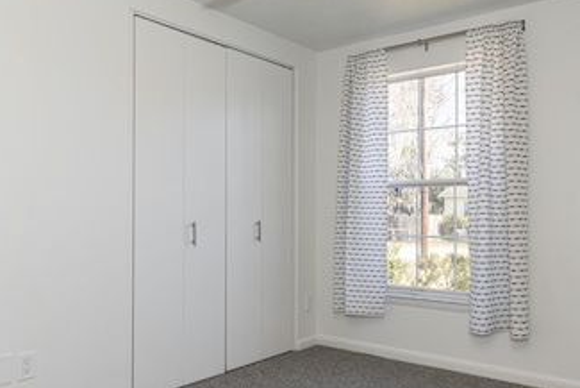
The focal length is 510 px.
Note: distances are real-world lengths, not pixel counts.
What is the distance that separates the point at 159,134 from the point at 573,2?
102 inches

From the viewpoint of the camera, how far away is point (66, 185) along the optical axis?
9.22 ft

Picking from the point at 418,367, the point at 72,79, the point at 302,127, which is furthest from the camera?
the point at 302,127

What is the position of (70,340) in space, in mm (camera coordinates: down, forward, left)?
(757, 2788, 1096)

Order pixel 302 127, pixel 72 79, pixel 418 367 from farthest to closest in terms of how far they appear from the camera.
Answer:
pixel 302 127 → pixel 418 367 → pixel 72 79

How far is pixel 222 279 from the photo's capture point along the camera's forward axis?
3.52 metres

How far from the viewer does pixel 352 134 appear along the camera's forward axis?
3.82 m

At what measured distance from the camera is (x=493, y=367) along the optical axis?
3136 mm

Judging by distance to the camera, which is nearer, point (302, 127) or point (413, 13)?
point (413, 13)

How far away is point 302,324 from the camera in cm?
407

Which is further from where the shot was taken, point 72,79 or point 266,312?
point 266,312

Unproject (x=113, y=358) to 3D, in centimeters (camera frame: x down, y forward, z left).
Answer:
(91, 295, 94)

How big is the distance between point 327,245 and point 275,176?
723mm

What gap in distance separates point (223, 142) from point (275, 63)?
80 centimetres

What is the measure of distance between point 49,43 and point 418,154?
92.5 inches

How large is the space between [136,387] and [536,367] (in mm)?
2392

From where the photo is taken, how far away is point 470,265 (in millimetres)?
3214

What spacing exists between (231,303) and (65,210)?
126cm

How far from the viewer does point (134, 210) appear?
3080mm

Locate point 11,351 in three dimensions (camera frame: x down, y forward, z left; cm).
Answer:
(74, 258, 127)

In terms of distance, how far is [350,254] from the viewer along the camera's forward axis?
376cm

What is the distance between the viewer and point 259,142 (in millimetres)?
3809

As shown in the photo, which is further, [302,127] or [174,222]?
[302,127]
